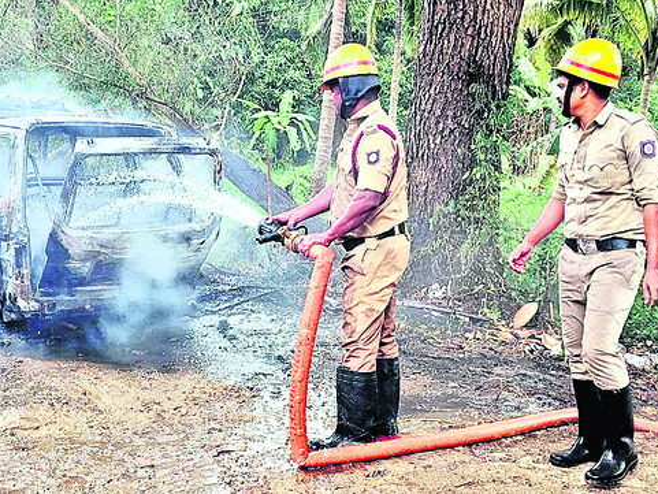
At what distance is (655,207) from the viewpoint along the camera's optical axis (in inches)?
141

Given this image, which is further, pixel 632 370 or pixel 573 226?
pixel 632 370

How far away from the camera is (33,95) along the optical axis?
1126cm

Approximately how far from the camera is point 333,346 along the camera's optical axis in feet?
20.9

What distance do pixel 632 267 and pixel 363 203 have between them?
129cm

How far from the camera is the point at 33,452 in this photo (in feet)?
13.5

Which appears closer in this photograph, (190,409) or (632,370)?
(190,409)

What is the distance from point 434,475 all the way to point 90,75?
30.9 feet

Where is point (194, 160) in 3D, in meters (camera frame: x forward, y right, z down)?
(7.07, -1.24, -0.80)

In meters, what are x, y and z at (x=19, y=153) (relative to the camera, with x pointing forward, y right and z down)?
(5.78, -2.37, -0.71)

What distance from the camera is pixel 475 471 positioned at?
12.5 feet

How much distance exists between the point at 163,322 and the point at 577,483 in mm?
4265

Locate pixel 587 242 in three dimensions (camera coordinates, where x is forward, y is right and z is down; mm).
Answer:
(3747, 1236, -20)

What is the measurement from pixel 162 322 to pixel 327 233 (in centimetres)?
351

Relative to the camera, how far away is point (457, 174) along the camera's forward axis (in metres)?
7.69

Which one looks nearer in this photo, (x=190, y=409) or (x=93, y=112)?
(x=190, y=409)

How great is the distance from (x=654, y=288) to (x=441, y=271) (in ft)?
13.2

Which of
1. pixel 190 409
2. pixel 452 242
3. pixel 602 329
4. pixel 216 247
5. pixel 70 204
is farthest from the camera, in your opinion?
pixel 216 247

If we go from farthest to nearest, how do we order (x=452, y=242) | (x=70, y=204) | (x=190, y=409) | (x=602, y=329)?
(x=452, y=242) → (x=70, y=204) → (x=190, y=409) → (x=602, y=329)

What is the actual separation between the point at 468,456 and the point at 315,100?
1818cm

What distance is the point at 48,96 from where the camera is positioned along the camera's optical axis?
11.5 metres

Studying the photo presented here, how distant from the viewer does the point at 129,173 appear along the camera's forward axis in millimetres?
6669

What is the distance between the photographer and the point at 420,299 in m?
7.54
